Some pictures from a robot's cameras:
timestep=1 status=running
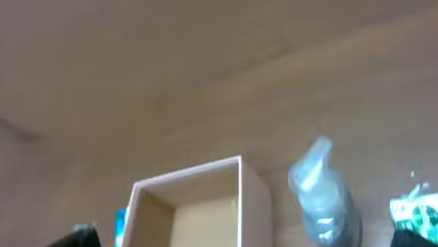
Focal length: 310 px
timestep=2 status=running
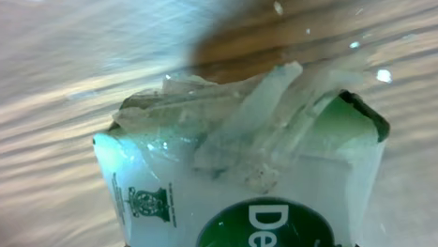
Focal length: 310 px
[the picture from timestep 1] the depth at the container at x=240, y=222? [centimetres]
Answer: 34.0
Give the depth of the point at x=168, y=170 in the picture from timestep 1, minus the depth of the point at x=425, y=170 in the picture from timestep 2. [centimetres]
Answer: 48.9
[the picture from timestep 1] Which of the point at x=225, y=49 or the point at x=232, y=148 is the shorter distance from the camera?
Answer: point at x=232, y=148
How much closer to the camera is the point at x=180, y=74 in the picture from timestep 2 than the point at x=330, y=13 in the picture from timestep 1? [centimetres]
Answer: 44.2
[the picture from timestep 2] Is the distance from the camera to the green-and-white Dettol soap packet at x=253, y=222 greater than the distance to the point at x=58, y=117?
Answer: No.
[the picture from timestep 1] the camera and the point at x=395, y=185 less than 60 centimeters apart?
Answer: Yes.
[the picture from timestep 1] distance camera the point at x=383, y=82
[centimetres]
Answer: 48.8
